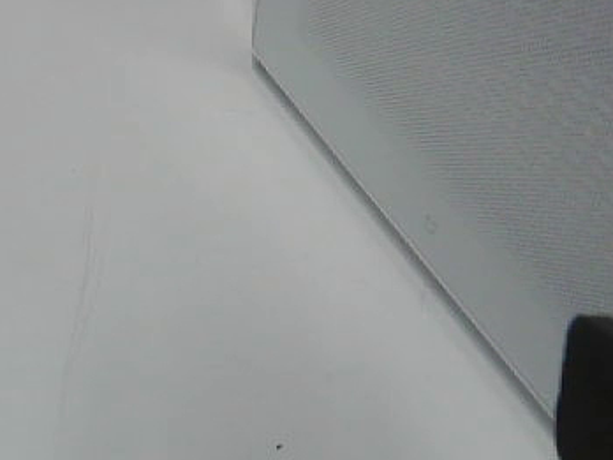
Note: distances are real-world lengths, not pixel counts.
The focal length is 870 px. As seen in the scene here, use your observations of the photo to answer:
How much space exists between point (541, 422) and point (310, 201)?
0.540ft

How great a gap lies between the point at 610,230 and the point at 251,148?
0.230 m

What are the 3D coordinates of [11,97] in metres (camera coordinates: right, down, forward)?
(-0.184, -0.082, 0.526)

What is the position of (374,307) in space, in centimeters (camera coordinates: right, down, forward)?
(3.4, 3.9, 44.9)

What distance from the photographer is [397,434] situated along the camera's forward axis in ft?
1.325

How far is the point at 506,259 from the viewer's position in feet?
1.351

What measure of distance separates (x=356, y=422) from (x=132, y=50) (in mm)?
295

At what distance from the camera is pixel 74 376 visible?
1.327 feet

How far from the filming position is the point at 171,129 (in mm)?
520

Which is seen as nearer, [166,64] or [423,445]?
[423,445]

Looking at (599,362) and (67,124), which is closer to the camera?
(599,362)

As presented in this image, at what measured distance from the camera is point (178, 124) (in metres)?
0.523

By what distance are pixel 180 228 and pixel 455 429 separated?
0.173m

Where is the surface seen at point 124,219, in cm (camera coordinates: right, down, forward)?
(-10.0, -0.6, 47.0)

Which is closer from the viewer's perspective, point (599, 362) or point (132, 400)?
point (599, 362)

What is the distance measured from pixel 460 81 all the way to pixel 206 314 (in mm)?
165

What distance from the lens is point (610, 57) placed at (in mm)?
317

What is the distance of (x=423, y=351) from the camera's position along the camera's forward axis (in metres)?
0.435

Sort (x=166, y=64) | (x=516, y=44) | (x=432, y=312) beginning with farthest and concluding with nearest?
(x=166, y=64)
(x=432, y=312)
(x=516, y=44)

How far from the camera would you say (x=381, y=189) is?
48.2 centimetres

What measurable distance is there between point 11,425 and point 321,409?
14.0cm

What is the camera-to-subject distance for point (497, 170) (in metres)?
0.392

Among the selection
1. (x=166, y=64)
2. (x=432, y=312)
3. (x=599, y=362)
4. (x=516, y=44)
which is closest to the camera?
(x=599, y=362)
